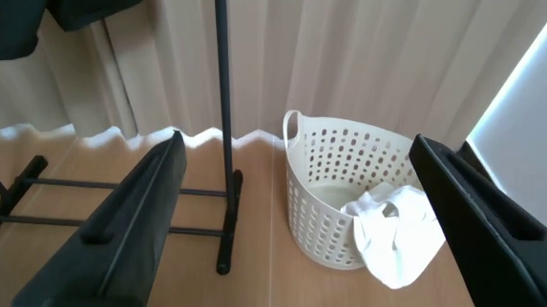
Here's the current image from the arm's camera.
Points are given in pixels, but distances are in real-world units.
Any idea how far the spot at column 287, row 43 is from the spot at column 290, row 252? about 72.0 cm
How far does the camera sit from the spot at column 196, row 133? about 135.0 cm
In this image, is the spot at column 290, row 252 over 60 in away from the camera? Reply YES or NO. NO
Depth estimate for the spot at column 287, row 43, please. about 109.3 cm
